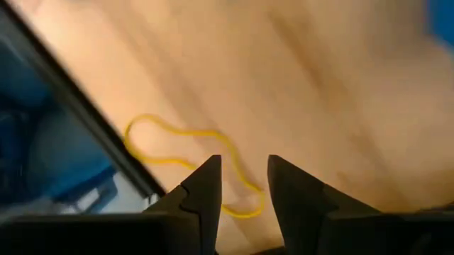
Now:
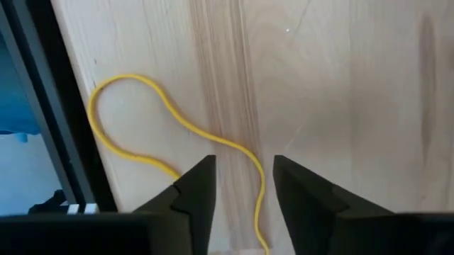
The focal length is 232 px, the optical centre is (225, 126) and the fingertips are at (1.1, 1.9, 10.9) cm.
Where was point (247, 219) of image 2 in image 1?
[236, 176]
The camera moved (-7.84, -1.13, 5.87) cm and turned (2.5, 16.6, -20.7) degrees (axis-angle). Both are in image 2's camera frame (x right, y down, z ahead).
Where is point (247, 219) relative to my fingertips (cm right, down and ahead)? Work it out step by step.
In image 1: (236, 176)
Lens distortion: small
With the camera's turn undone = (236, 176) rotated by (-2.5, -16.6, 20.7) degrees = (147, 177)
Disparity in x = 147 − 247 = -100 px
Pixels from centre = 147 − 225 = -78 px
Depth = (focal length × move right − pixels from centre × move ahead) / disparity = (232 × (-7.84) − (-78) × 5.87) / (-100) = (-1818.88 − (-457.86)) / (-100) = -1361.02 / (-100) = 13.6 cm
Right of the camera = (x − centre x) × depth / focal length = (247 − 225) × 13.6 / 232 = 1.3 cm
Down from the camera = (y − centre y) × depth / focal length = (219 − 126) × 13.6 / 232 = 5.5 cm
Offset = (right, down, depth) − fingertips = (1.3, 5.5, 13.6) − (1.1, 1.9, 10.9) = (0.2, 3.6, 2.7) cm
If I closed now, would that point be between the fingertips? no
